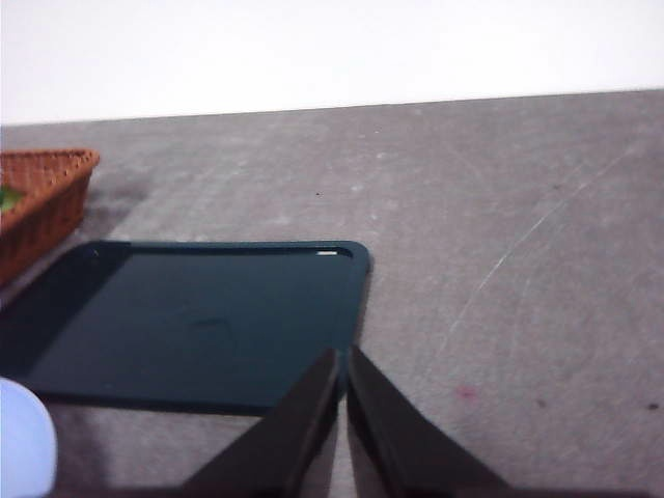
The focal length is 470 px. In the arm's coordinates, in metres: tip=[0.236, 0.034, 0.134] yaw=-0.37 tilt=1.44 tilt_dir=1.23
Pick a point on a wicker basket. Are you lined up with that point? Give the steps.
Wicker basket: at (45, 225)
Where the gripper would land if it went straight down: below the picture
Error right in the picture ≈ -0.281 m
Error up in the picture ≈ 0.286 m
Picture right, in the arm's axes = (cos(yaw), sin(yaw)) = (cos(-0.37), sin(-0.37)) = (0.932, -0.362)
Picture up, in the arm's axes = (-sin(yaw), cos(yaw)) = (0.362, 0.932)
Move = error right × picture right + error up × picture up = -0.281 × (0.932, -0.362) + 0.286 × (0.362, 0.932) = (-0.158, 0.368) m
Target = tip + move = (0.236, 0.034) + (-0.158, 0.368) = (0.078, 0.402) m
Length of the move = √((-0.158)² + 0.368²) = 0.400 m
Lined up (within 0.02 m)? 0.400 ≥ 0.02, so no
